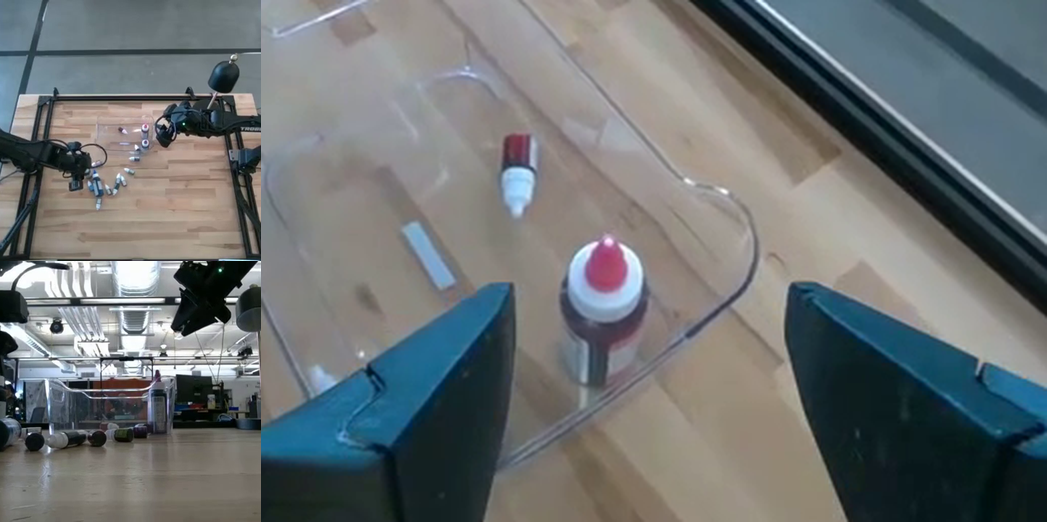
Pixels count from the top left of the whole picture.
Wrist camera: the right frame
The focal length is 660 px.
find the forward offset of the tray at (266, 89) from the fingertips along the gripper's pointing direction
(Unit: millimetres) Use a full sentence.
The gripper's remaining advance to be level with the tray at (266, 89) is 304 millimetres.
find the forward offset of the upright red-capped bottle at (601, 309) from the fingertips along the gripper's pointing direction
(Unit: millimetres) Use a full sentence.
The gripper's remaining advance to be level with the upright red-capped bottle at (601, 309) is 109 millimetres.
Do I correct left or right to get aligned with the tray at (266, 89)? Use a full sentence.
In the photo, the tray at (266, 89) is found to the left of the gripper.
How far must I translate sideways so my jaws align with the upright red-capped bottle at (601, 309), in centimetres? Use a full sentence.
Seen from the wrist camera, the upright red-capped bottle at (601, 309) is offset from the fingertips by 1.2 centimetres left.
